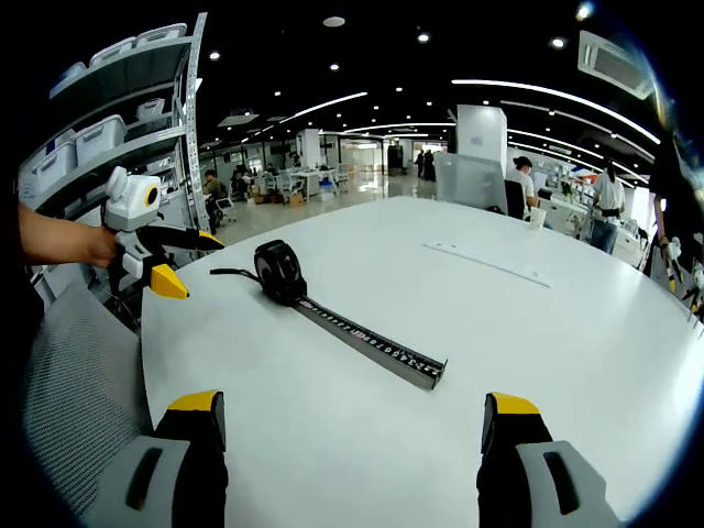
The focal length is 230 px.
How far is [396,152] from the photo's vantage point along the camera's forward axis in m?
4.981

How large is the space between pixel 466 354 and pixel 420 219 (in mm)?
553

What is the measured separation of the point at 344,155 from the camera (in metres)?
5.212

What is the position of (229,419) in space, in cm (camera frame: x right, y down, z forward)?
(-11.7, 12.9, 16.6)

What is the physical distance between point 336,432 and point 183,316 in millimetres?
319

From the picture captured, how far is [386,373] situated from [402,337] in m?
0.056

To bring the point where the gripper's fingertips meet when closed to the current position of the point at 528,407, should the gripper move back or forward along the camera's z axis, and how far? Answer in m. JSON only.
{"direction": "back", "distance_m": 0.052}

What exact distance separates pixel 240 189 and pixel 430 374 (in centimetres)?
621.7

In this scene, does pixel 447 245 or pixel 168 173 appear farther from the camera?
pixel 168 173

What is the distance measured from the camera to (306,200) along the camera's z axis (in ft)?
15.267

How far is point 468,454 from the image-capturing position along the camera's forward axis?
0.131m

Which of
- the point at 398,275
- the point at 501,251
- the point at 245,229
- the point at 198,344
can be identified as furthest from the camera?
the point at 245,229

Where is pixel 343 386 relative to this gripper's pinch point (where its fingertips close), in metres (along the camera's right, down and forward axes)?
(-0.015, 0.038, 0.080)

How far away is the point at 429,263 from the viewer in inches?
16.66

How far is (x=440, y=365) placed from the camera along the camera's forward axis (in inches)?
7.96

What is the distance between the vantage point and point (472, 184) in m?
1.062

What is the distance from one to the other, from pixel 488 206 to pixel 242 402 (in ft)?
4.320

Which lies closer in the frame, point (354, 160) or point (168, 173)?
point (168, 173)

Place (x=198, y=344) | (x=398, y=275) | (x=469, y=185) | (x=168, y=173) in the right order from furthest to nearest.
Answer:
(x=168, y=173) → (x=469, y=185) → (x=398, y=275) → (x=198, y=344)

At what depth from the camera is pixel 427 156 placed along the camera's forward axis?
4.744m

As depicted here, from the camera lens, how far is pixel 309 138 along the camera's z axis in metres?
5.051

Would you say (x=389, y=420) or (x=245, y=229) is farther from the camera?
(x=245, y=229)

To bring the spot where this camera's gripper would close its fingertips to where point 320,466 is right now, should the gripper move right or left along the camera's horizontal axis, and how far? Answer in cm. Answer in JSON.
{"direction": "left", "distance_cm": 3.0}

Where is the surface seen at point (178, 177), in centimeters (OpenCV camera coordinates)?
(-116.5, -69.0, 109.6)

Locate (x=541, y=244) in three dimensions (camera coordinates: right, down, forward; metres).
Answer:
(0.540, -0.107, 0.508)

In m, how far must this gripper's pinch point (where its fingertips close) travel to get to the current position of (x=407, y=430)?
0.081

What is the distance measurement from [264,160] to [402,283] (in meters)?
6.478
